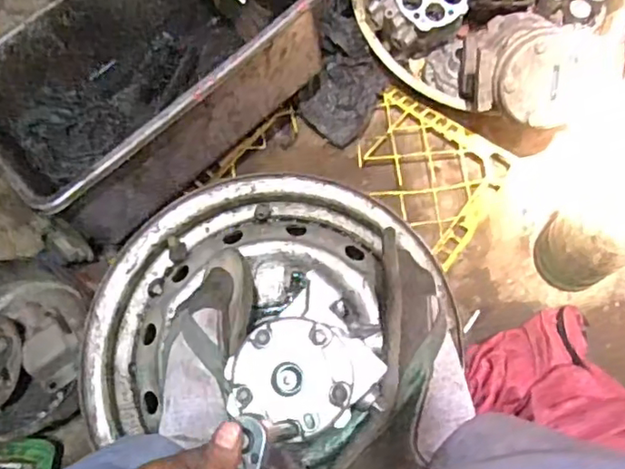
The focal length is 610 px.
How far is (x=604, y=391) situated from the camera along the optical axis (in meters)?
0.672

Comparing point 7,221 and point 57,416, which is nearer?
point 57,416

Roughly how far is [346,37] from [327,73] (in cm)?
5.2

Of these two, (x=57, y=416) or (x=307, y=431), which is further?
(x=57, y=416)

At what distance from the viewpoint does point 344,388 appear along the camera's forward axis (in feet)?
1.492

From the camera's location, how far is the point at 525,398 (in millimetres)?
659

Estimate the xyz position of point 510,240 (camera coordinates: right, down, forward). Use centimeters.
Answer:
(24.8, 0.8, 75.1)

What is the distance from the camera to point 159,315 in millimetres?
620

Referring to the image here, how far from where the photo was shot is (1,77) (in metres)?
0.766

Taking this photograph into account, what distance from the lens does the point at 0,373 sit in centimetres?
69.4

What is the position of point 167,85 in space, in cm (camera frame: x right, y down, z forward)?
(-17.8, -18.4, 75.7)

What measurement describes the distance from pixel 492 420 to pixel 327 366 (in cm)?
15.7

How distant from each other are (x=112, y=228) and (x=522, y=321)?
48.5 centimetres

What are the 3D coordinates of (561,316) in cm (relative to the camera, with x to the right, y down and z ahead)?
(29.8, 9.7, 71.4)

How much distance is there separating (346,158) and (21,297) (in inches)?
17.26

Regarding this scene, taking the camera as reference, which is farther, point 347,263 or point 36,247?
point 36,247

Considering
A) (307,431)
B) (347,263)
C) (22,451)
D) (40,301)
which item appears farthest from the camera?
(40,301)

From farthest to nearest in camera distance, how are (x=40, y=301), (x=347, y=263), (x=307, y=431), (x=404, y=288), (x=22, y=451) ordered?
(x=40, y=301) > (x=22, y=451) > (x=347, y=263) > (x=404, y=288) > (x=307, y=431)

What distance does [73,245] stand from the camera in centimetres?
72.5

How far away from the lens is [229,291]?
53.0cm

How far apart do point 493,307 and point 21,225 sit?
1.973 feet

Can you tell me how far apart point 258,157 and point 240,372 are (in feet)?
1.325

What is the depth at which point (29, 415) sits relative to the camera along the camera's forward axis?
2.266 ft
